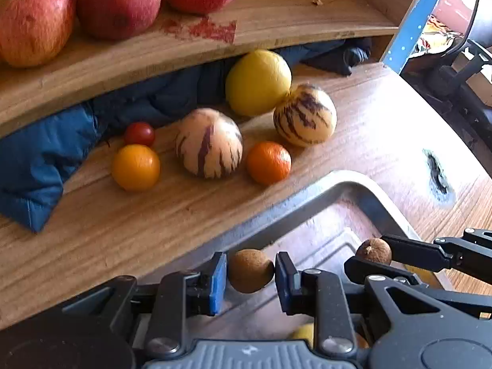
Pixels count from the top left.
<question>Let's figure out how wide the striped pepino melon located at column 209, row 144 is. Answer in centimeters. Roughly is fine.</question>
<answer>Around 5 cm, I'd say.</answer>
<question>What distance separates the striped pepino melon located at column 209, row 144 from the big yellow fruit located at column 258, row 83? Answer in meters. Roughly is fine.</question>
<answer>~0.08 m</answer>
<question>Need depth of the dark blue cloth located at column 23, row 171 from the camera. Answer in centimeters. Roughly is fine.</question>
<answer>It's about 16 cm away.</answer>
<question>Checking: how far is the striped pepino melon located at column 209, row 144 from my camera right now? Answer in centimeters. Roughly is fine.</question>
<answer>About 19 cm from the camera.</answer>
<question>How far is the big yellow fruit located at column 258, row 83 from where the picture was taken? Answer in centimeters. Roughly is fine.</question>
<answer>Somewhere near 23 cm.</answer>
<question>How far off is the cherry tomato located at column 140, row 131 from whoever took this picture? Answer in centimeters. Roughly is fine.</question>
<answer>About 21 cm from the camera.</answer>
